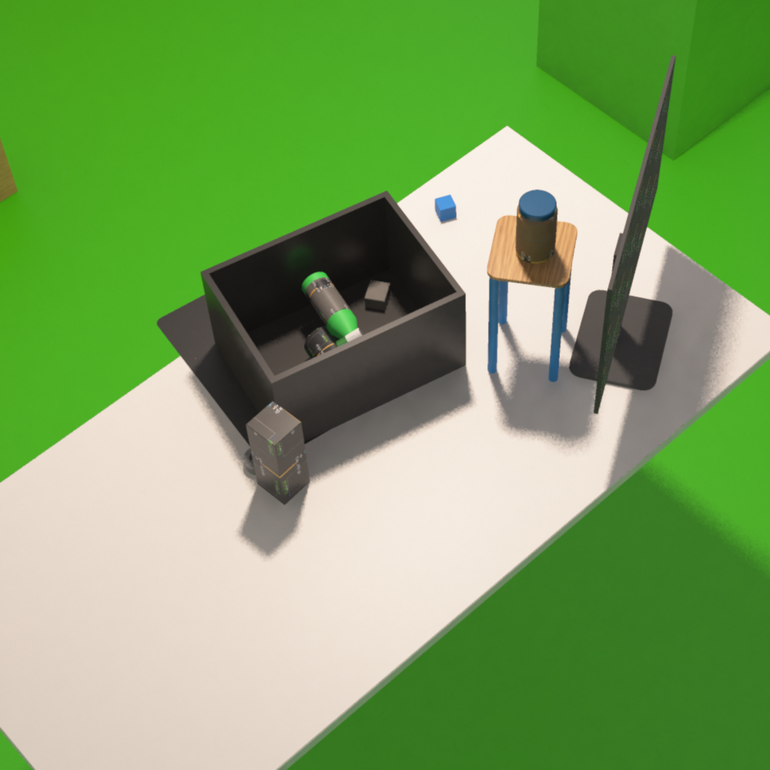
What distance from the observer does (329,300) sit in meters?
3.081

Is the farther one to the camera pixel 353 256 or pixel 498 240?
pixel 353 256

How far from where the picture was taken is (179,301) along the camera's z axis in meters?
4.406

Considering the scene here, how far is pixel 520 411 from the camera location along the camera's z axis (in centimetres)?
306.5

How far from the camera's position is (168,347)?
169.82 inches

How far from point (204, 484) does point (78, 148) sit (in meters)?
2.057

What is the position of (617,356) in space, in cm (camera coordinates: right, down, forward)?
(45.2, -5.6, 312.1)

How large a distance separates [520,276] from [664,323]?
428 mm

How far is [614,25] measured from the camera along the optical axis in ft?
14.703

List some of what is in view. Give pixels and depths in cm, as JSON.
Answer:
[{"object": "monitor", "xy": [641, 312], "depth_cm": 318.2}, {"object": "block", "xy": [377, 295], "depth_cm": 320.4}]

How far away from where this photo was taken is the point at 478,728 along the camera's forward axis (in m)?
3.637

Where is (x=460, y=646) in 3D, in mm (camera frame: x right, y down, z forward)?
(175, 611, 3760)

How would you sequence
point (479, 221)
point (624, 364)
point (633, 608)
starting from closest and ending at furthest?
point (624, 364)
point (479, 221)
point (633, 608)

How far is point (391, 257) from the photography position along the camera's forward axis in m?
3.231

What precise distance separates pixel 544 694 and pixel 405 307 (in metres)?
1.030

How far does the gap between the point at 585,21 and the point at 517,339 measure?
67.78 inches

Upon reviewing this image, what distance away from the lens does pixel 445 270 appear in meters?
2.990

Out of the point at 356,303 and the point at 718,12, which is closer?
the point at 356,303
